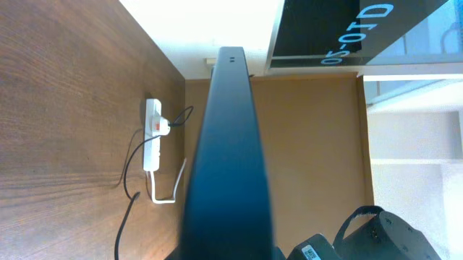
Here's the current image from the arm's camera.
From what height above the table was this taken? It's 30 centimetres up.
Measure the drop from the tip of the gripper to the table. The drop is 29 centimetres.
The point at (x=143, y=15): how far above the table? It's 3 centimetres up.
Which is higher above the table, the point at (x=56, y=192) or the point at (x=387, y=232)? It's the point at (x=387, y=232).
